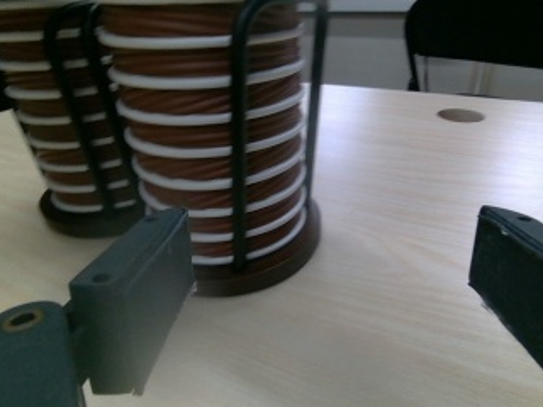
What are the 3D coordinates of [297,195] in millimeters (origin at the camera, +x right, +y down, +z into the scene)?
(15, -4, 197)

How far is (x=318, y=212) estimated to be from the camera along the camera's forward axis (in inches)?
8.93

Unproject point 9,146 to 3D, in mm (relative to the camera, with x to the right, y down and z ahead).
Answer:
(-268, -58, 398)

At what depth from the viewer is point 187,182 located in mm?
165

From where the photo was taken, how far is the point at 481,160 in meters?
0.30

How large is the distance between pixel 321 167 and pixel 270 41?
171 millimetres

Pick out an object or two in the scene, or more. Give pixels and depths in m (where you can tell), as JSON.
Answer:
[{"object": "black wire holder", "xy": [265, 262]}, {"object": "stacks", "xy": [204, 128], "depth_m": 0.152}]

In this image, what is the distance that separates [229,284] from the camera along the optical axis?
181mm

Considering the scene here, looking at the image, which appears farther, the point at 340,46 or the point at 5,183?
the point at 340,46

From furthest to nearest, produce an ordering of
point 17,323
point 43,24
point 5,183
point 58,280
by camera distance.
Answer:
point 5,183 > point 58,280 > point 43,24 > point 17,323

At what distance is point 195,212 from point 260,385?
78 mm

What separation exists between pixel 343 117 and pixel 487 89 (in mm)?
1271

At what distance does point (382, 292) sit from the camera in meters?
0.18

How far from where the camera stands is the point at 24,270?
8.64 inches

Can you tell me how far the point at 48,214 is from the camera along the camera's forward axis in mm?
248

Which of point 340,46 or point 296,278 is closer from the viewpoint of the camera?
point 296,278

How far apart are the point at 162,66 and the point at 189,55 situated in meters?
0.01

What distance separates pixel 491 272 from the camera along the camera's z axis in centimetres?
8.6
